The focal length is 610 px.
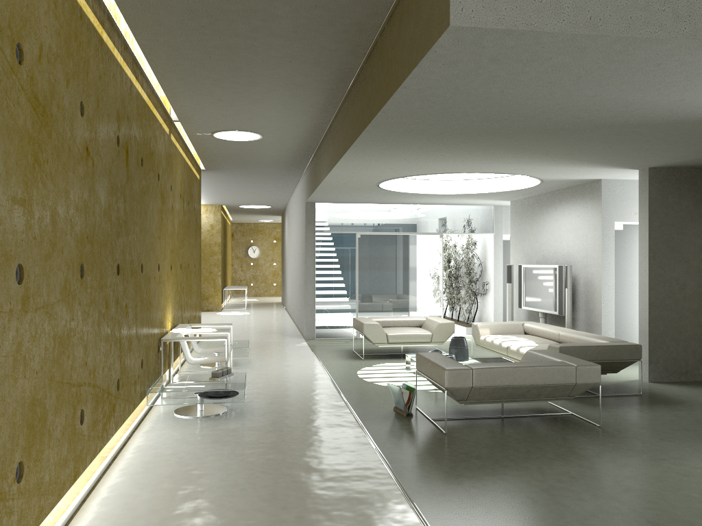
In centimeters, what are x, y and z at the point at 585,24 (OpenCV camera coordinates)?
(123, -125, 318)

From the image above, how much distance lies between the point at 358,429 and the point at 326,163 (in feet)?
13.6

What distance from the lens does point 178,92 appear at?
6.40 m

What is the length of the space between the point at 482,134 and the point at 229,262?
19.8 meters

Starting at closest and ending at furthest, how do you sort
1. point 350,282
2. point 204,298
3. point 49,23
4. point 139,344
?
1. point 49,23
2. point 139,344
3. point 350,282
4. point 204,298

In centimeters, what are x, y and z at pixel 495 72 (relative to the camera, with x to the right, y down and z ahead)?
(91, -120, 382)

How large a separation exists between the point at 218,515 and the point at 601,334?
669cm

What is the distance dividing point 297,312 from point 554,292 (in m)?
6.45

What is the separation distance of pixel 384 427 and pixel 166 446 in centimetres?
190

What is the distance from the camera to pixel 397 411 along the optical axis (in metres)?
6.10

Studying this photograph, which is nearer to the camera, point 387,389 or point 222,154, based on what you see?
point 387,389

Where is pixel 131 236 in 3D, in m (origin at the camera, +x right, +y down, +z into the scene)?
(-1.89, -0.23, 5.25)

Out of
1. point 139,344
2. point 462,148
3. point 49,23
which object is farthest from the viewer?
point 462,148

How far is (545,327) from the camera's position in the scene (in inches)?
343

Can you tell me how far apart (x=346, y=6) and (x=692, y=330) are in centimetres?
617

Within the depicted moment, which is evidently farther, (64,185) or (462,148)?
(462,148)

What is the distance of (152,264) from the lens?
6.30 m

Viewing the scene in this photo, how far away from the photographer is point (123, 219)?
4.93 meters

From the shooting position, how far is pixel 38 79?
300 centimetres

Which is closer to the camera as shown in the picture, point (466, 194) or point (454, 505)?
point (454, 505)

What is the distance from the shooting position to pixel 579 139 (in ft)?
19.3

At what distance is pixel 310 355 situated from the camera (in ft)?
32.5

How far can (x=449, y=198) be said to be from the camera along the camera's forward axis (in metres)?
11.3
